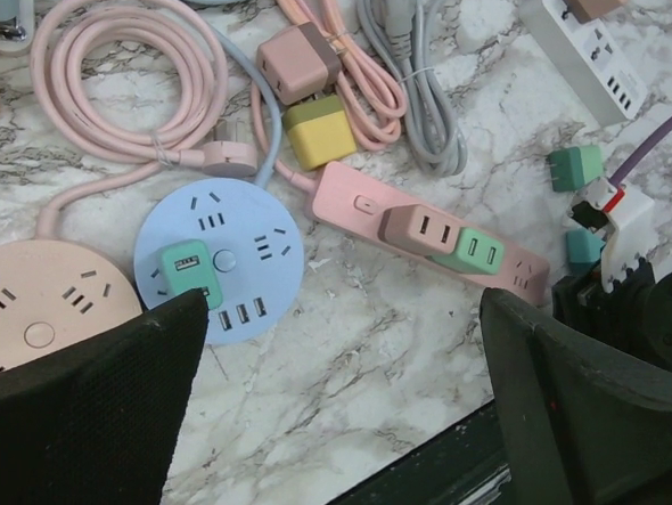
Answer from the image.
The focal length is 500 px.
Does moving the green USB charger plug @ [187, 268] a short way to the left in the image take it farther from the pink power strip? yes
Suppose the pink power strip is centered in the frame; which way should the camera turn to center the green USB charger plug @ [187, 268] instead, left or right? left
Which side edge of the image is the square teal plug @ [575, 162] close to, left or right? right
